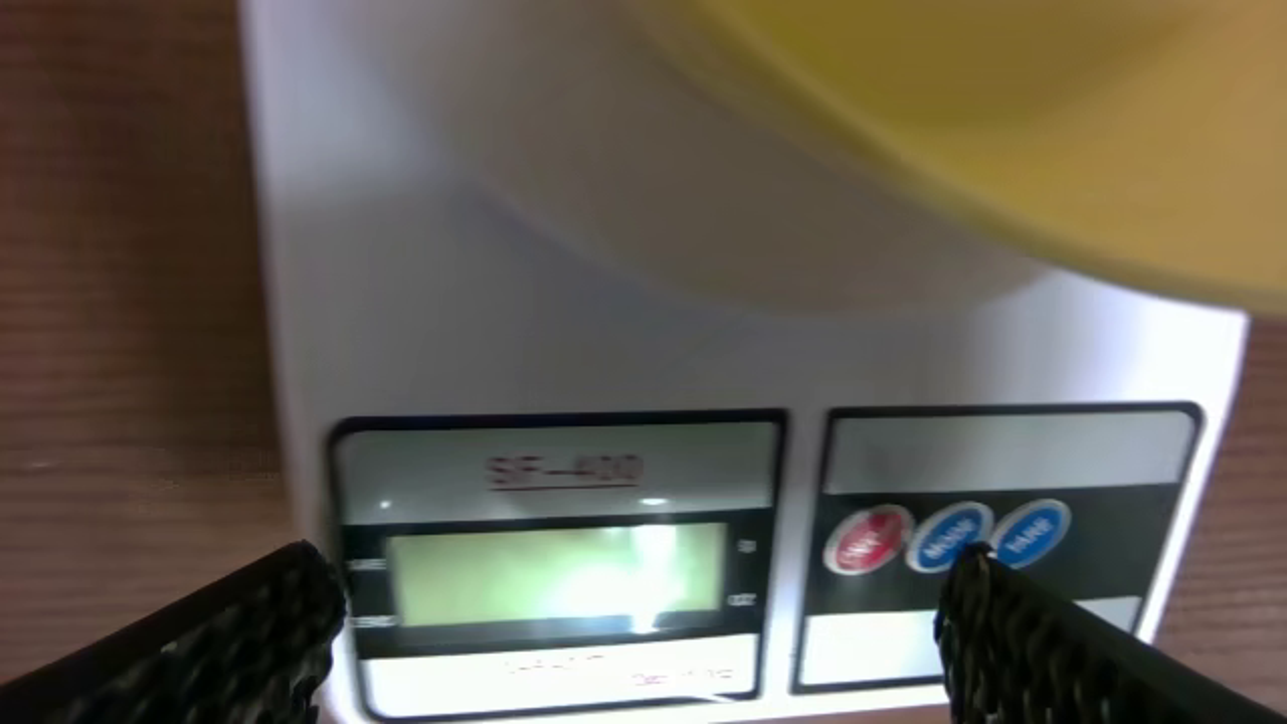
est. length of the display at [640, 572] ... 2 in
